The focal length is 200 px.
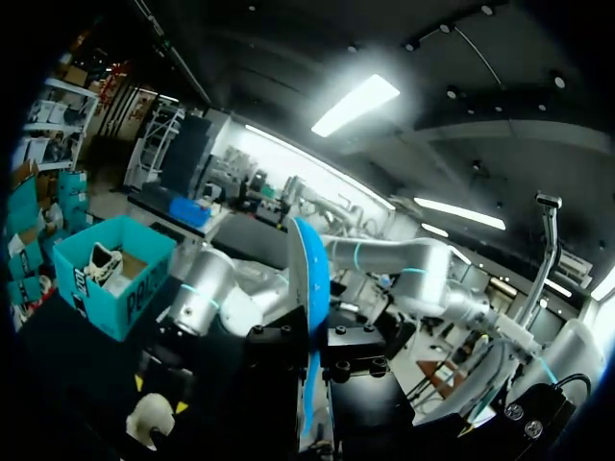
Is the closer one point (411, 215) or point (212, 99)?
point (212, 99)

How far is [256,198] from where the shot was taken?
4.53 meters

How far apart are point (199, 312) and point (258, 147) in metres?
5.47

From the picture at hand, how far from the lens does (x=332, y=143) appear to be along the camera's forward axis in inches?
203.47

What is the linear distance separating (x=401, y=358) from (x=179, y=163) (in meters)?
3.38

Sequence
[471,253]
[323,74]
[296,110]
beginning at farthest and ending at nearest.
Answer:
[471,253] → [296,110] → [323,74]

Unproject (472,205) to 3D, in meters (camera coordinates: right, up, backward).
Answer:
(3.695, 0.735, -3.623)

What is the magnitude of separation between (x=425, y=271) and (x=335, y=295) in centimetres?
224.9

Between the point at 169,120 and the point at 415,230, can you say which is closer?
the point at 169,120

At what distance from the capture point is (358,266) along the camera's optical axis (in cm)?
60.9

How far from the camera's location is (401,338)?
2.01m

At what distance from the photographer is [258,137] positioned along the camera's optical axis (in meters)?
4.96

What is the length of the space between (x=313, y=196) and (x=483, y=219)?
141.14 inches

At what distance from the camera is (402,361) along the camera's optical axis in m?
2.16

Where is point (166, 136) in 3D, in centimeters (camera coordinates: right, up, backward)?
(-280.7, 191.3, -278.7)

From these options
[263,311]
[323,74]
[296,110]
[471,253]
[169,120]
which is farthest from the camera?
[471,253]

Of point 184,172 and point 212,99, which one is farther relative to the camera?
point 212,99

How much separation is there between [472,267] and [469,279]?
17.29 inches

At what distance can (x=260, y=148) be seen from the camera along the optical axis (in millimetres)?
5022

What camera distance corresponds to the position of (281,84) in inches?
122.64

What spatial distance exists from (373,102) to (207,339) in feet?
7.12

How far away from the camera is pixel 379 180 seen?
5648 millimetres

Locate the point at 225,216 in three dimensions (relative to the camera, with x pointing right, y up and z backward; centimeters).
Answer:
(-88.1, 20.1, -190.1)
